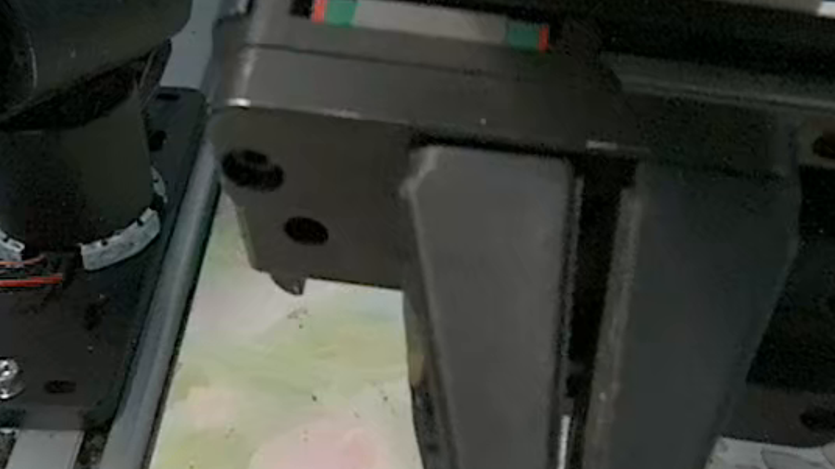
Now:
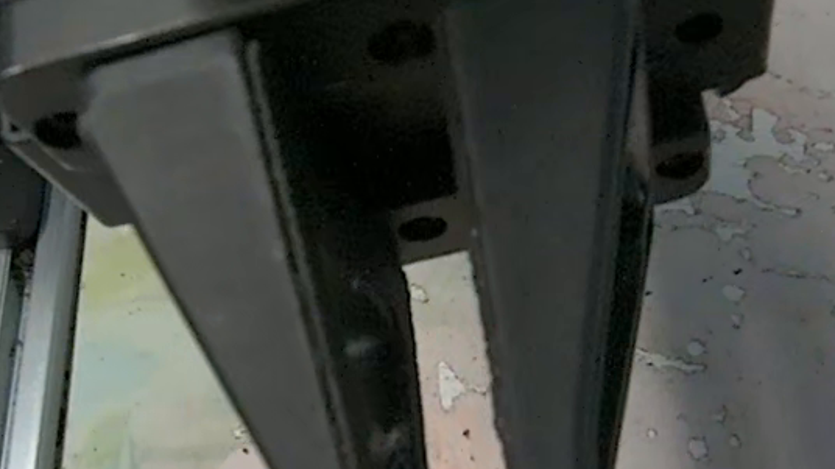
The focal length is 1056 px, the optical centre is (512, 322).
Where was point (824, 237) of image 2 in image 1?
out of view
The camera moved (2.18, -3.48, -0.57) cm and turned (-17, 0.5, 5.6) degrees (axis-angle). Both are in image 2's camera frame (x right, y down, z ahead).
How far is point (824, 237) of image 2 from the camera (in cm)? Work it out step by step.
In image 1: out of view, so can't triangulate
Depth ≈ 37.7 cm
